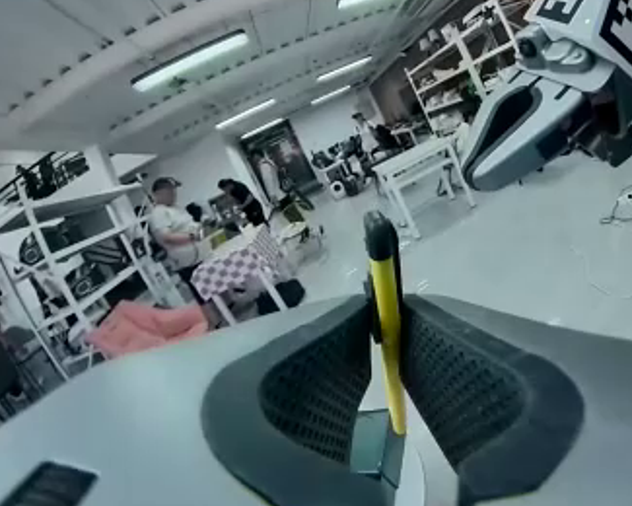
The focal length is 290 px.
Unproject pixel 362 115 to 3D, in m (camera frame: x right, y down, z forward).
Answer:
(1.081, -3.329, 6.603)

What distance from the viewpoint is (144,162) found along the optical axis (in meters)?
7.161

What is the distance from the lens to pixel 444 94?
539.0 centimetres

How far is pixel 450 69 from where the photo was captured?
486.9cm

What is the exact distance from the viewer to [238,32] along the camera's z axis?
2866mm

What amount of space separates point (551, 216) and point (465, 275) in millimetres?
1090

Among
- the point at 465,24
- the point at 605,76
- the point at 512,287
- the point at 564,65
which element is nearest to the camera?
the point at 605,76

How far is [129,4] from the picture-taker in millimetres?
2117

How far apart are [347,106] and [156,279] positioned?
5.631 metres

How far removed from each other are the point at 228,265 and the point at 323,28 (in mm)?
4774

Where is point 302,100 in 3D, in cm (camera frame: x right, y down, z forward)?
(-45.0, -366.5, 658.1)

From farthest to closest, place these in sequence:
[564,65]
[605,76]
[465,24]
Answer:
[465,24], [564,65], [605,76]

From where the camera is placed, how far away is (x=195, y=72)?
456.2 cm

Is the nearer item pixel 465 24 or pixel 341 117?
pixel 465 24

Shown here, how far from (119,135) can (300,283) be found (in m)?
4.744

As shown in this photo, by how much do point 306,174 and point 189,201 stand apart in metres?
3.225

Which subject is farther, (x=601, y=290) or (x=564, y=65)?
(x=601, y=290)

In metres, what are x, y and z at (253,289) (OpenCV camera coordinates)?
(-0.924, 0.547, 4.632)

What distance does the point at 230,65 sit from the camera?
4.878 metres

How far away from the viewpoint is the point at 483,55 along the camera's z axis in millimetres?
3697

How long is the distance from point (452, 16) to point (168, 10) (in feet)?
18.017

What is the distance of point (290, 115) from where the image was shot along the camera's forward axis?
6.922m

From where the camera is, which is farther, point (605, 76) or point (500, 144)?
point (500, 144)
